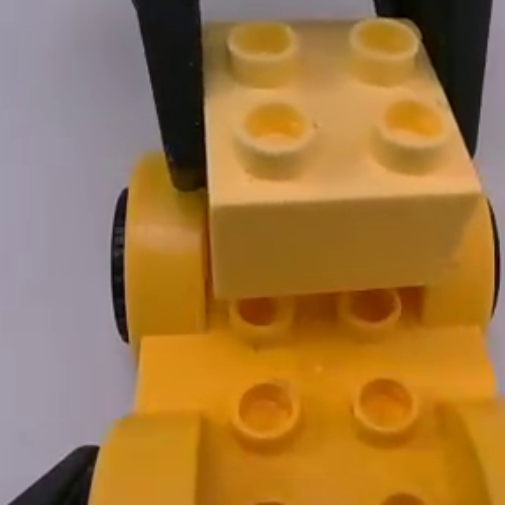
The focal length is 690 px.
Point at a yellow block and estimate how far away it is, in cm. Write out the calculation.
Position in the image: (343, 178)
Endpoints: (208, 162), (465, 151)
Size in pixels = √((465 - 208)² + (162 - 151)²) = 257 px
Physical size ≈ 3.2 cm
Distance from the camera = focal length × physical size / size in pixels = 690 × 3.2 / 257 = 8.6 cm
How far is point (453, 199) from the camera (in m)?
0.08
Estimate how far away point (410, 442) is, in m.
0.09
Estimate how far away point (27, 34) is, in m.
0.18
